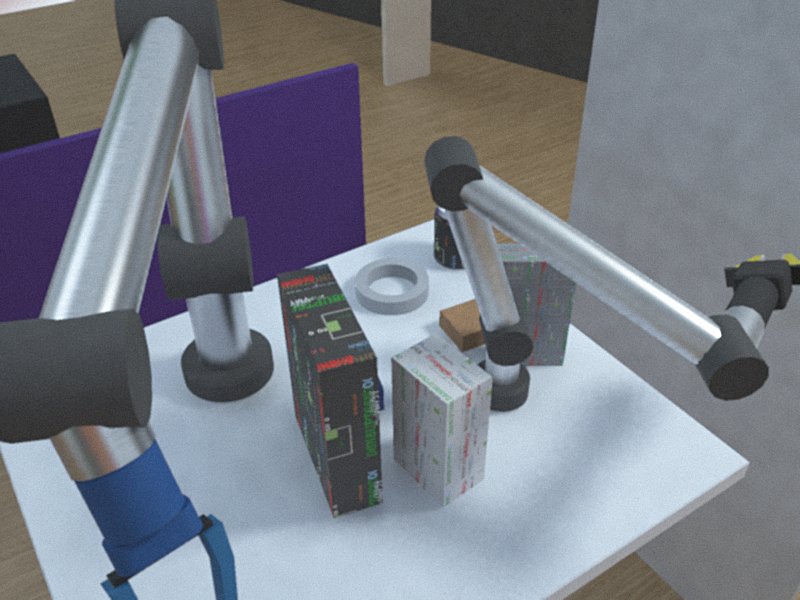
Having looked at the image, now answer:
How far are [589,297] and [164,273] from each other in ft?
3.155

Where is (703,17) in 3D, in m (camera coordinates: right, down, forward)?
(0.441, -0.411, 1.169)

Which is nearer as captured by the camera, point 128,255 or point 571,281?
point 128,255

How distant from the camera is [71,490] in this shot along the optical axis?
92.0 centimetres

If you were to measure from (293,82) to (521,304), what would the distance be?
0.619m

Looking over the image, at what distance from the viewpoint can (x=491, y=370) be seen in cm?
98.9

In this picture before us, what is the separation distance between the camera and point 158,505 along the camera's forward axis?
0.609 metres

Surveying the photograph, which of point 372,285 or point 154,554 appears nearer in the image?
point 154,554

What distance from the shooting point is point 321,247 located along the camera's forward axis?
159.5 centimetres

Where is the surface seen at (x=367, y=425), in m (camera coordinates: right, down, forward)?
(-0.033, 0.127, 0.815)

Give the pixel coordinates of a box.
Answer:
(440,417)

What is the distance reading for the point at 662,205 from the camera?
1365 millimetres

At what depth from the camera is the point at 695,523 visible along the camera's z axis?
1587 millimetres

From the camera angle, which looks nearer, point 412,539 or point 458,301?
point 412,539

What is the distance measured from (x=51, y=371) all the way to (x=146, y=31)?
398 mm

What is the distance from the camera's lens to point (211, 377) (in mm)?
1013

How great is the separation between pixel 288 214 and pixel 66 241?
34.08 inches

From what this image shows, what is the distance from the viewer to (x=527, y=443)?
967 millimetres
